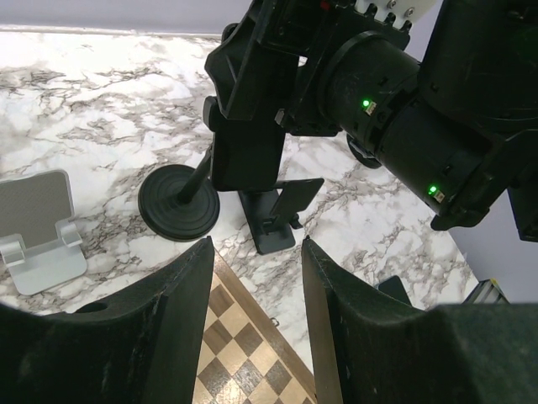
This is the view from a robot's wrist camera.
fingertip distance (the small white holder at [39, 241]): 11 inches
